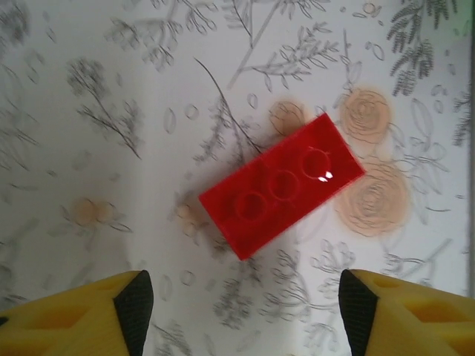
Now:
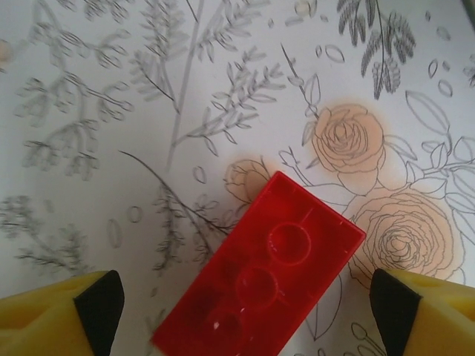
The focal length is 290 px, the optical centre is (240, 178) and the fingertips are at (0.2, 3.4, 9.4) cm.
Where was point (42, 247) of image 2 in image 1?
[103, 110]
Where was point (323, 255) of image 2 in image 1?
[334, 178]
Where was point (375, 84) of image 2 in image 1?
[397, 85]
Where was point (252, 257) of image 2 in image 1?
[285, 165]
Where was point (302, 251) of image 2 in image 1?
[320, 172]
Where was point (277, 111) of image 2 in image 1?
[324, 76]
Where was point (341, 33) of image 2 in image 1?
[388, 39]
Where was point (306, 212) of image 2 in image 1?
[332, 147]
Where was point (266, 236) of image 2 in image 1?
[301, 154]
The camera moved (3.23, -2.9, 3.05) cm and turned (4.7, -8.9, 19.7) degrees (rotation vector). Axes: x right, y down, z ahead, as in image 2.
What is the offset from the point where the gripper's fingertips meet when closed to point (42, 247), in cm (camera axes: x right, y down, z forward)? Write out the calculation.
Same point in image 1: (103, 110)
Lens distortion: small
With the camera's turn undone = (103, 110) rotated by (-4.7, 8.9, -19.7) degrees = (145, 177)
Shift in x = 145 - 42 = 103 px
Pixels from centre = 145 - 240 = -95 px
Depth = (focal length * move right - pixels from centre * move ahead) / shift = (290 * 3.23 - (-95) * 3.05) / 103 = (936.7 - (-289.75)) / 103 = 1226.45 / 103 = 11.9 cm
Right of the camera = (x - centre x) * depth / focal length = (42 - 240) * 11.9 / 290 = -8.1 cm
Down from the camera = (y - centre y) * depth / focal length = (247 - 178) * 11.9 / 290 = 2.8 cm
From the fingertips = (right, down, depth) - fingertips = (-8.1, 2.8, 11.9) - (0.2, 3.4, 9.4) = (-8.3, -0.6, 2.5) cm
Would closing now pinch that exact spot? no
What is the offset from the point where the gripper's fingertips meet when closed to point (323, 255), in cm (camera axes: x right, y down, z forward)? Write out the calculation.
Same point in image 1: (334, 178)
Lens distortion: small
With the camera's turn undone = (334, 178) rotated by (-4.7, 8.9, -19.7) degrees = (384, 160)
Shift in y = 160 - 255 = -95 px
Pixels from centre = 160 - 178 = -18 px
Depth = (focal length * move down - pixels from centre * move ahead) / shift = (290 * (-2.9) - (-18) * 3.05) / (-95) = (-841 - (-54.9)) / (-95) = -786.1 / (-95) = 8.3 cm
Right of the camera = (x - centre x) * depth / focal length = (323 - 240) * 8.3 / 290 = 2.4 cm
Down from the camera = (y - centre y) * depth / focal length = (255 - 178) * 8.3 / 290 = 2.2 cm
From the fingertips = (right, down, depth) - fingertips = (2.4, 2.2, 8.3) - (0.2, 3.4, 9.4) = (2.2, -1.2, -1.1) cm
Would closing now pinch that exact spot? maybe
